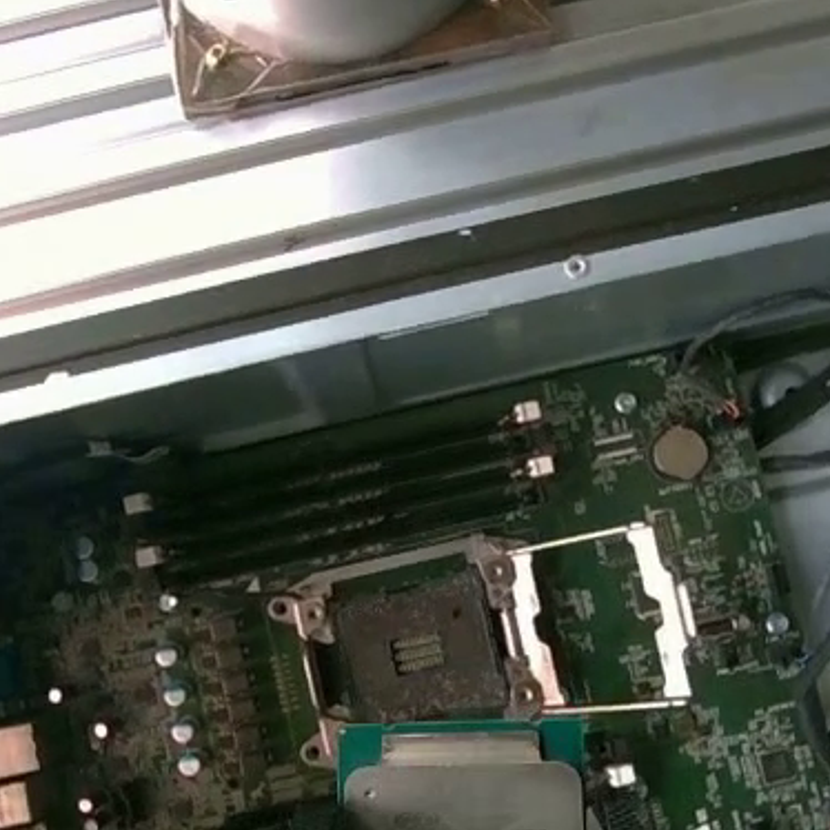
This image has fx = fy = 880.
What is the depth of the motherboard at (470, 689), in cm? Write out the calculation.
Physical span ≈ 28.3 cm
Opposite edges: (46, 766), (795, 631)
Span in pixels = √((795 - 46)² + (766 - 631)²) = 761 px
Distance from the camera = focal length × physical span / span in pixels = 880 × 28.3 / 761 = 32.7 cm
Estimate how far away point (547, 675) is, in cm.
32.0
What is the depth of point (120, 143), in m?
0.376
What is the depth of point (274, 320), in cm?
19.0
